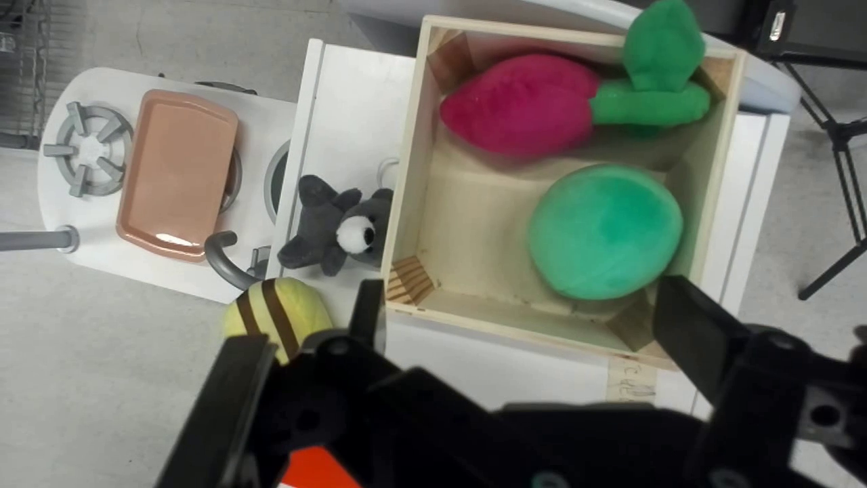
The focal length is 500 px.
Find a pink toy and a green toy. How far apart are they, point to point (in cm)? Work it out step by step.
Pink toy: at (516, 110), depth ~ 20.8 cm
Green toy: at (606, 221), depth ~ 19.6 cm
Offset in the image plane ~ 5.8 cm
Depth offset = 20.8 - 19.6 = 1.2 cm
Straight-line distance = sqrt(offset in the image plane**2 + depth offset**2) = sqrt(5.8**2 + 1.2**2) = 5.9 cm
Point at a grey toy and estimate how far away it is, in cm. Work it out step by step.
Position in the image: (344, 222)
Edges: (326, 275), (341, 193)
Size in pixels = sqrt((341 - 326)**2 + (275 - 193)**2) = 83 px
Real size ~ 4.3 cm
Distance = focal length * real size / size in pixels = 500 * 4.3 / 83 = 25.9 cm
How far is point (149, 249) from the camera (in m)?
0.684
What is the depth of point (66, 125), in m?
0.719
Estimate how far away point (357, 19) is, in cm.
31.6
